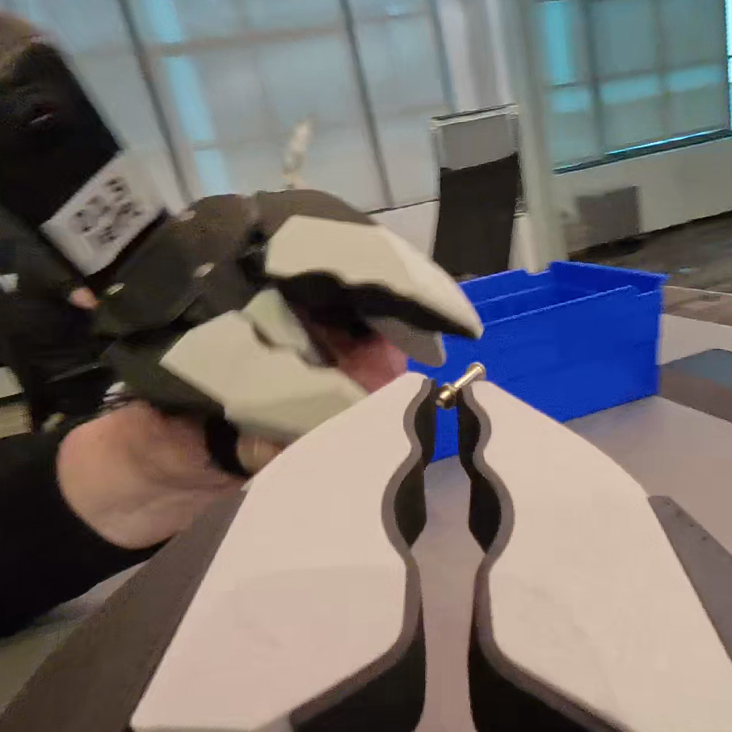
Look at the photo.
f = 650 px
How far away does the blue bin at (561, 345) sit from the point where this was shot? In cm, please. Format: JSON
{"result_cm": 50.1}
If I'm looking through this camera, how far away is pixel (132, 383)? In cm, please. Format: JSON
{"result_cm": 22.5}
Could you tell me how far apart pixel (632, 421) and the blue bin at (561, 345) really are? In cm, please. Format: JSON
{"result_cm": 8.6}
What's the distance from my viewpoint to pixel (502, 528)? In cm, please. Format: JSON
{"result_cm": 8.9}
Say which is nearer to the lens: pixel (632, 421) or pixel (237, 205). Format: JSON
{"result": "pixel (237, 205)"}
